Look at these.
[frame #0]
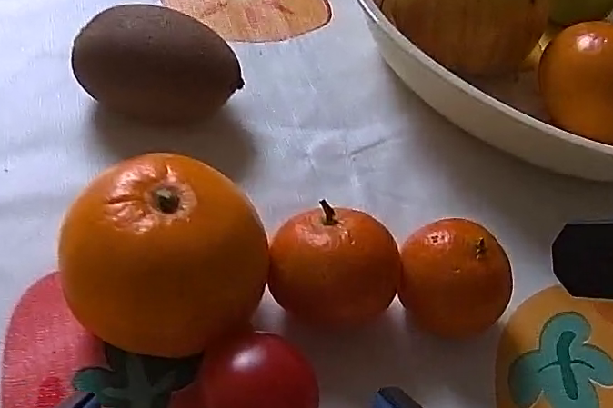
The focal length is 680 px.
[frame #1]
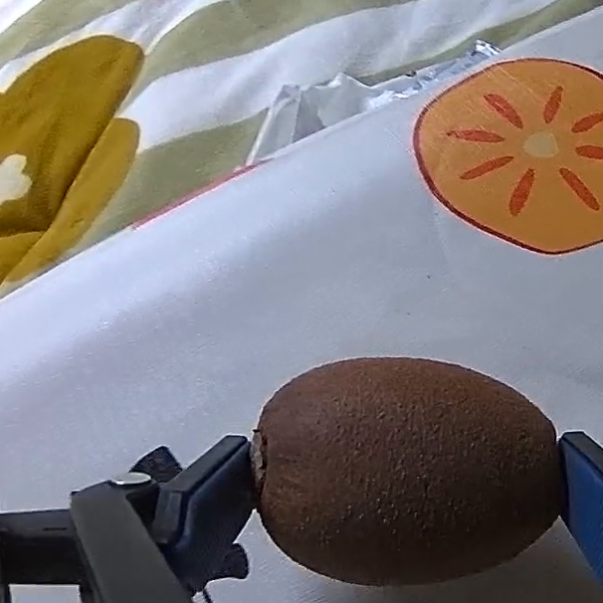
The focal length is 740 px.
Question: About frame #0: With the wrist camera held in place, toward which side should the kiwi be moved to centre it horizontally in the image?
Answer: right

